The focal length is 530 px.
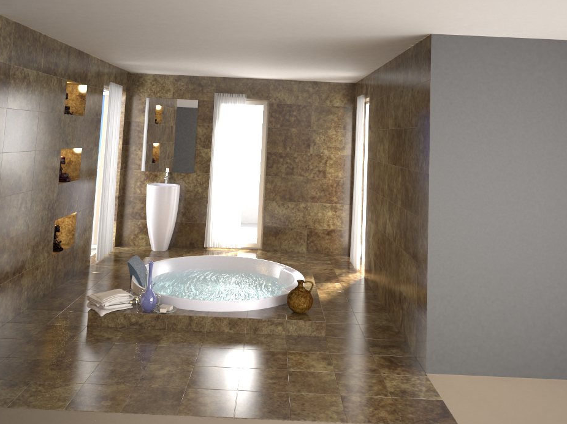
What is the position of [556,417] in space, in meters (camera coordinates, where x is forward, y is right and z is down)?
(3.71, 1.69, 1.23)

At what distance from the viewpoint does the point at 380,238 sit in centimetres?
582

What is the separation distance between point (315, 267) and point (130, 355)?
332 cm

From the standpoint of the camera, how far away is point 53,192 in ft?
17.5

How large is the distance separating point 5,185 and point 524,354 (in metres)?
4.19

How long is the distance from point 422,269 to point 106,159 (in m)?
4.26

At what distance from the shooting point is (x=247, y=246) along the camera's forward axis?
808cm

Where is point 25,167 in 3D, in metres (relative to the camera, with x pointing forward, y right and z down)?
(4.66, -2.26, -0.38)

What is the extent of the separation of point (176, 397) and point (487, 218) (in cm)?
248

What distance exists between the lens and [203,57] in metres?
5.66

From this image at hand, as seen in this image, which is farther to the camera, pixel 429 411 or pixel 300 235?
pixel 300 235

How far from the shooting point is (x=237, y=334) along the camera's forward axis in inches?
188

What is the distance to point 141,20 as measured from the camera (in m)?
3.83

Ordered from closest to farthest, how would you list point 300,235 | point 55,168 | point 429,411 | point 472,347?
1. point 429,411
2. point 472,347
3. point 55,168
4. point 300,235

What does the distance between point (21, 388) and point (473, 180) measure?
337 cm

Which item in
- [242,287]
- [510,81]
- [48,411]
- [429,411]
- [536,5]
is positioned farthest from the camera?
[242,287]

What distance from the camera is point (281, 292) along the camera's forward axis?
5.76 m

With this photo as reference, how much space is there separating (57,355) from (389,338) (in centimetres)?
263

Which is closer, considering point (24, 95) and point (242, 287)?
point (24, 95)

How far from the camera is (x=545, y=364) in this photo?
13.9ft

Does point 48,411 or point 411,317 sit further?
point 411,317

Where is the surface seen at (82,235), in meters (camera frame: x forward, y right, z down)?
(6.35, -2.33, 0.26)

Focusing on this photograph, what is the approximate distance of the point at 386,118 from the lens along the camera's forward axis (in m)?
5.52
